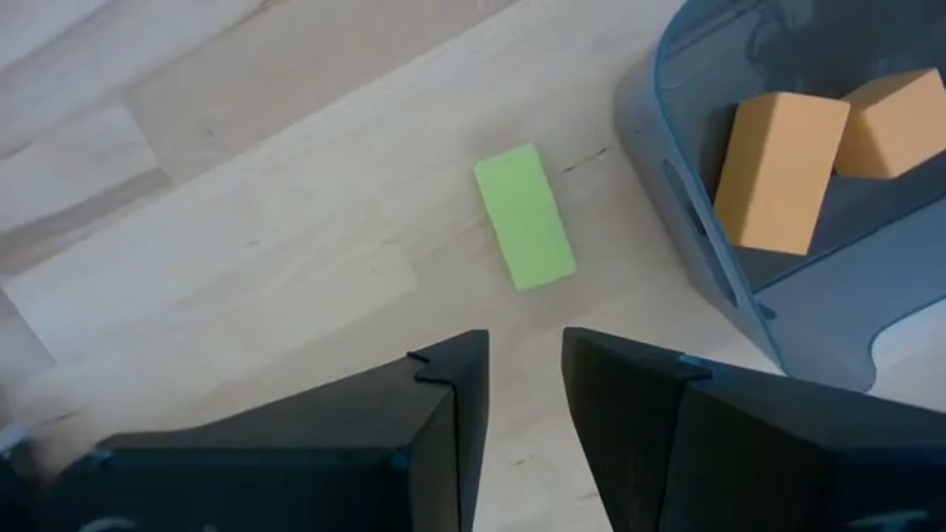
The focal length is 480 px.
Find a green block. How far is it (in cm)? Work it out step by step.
Location: (525, 216)
Endpoints: (503, 153), (546, 282)
Size in the image = √((546 - 503)² + (282 - 153)²) = 136 px
Real size ≈ 6.1 cm
Depth = focal length × real size / size in the image = 480 × 6.1 / 136 = 21.5 cm
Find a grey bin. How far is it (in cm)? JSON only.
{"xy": [673, 164], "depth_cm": 15.5}
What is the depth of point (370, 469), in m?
0.037
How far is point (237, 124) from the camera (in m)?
0.217
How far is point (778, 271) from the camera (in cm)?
23.1
